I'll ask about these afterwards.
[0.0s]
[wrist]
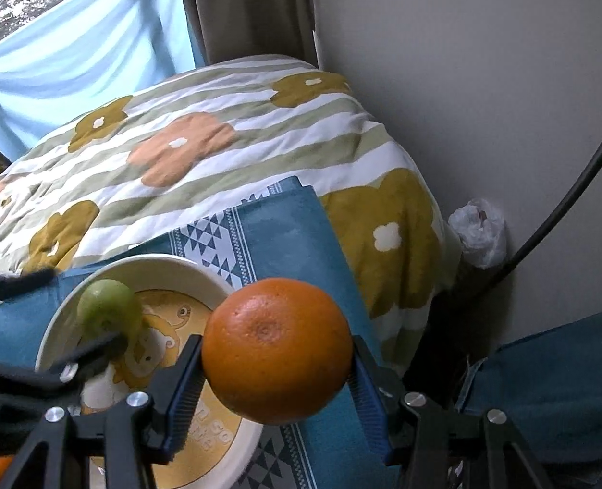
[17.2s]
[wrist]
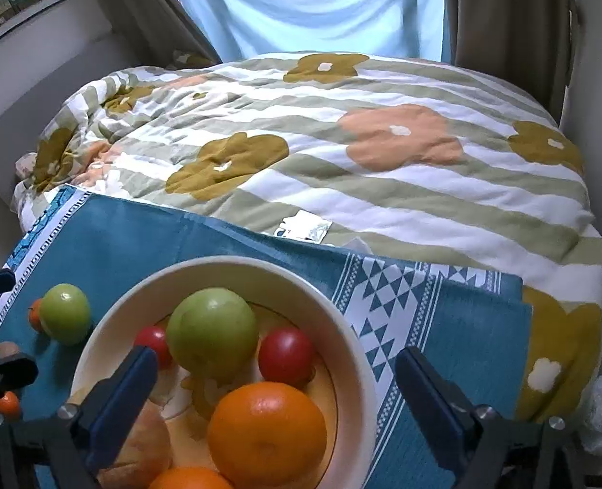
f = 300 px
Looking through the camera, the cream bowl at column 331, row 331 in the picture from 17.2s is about 15.4 centimetres away.
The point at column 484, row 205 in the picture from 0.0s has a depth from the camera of 58.4 centimetres.
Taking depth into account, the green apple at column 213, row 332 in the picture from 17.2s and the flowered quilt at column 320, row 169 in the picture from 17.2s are 47.9 centimetres apart.
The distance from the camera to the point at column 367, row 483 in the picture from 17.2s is 11.8 centimetres.
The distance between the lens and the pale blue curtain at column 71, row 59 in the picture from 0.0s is 82.7 centimetres.
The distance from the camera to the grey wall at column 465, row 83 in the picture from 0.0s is 51.2 centimetres.
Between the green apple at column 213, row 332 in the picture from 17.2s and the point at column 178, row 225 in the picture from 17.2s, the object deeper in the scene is the point at column 178, row 225 in the picture from 17.2s.
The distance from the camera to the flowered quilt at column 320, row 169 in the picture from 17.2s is 57.0 centimetres.
